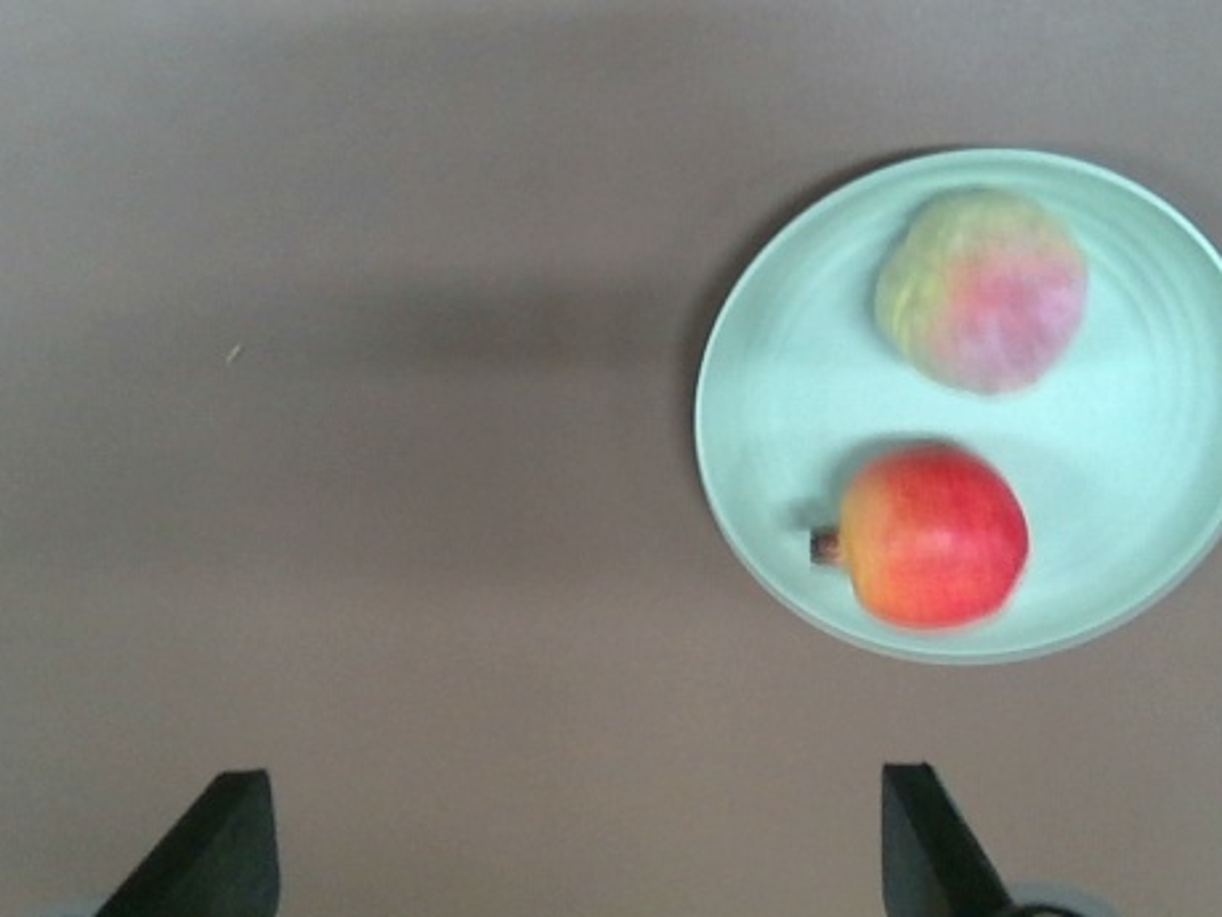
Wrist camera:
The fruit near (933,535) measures 76 mm across.
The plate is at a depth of 435 mm.
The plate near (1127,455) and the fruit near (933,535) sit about 103 mm from each other.
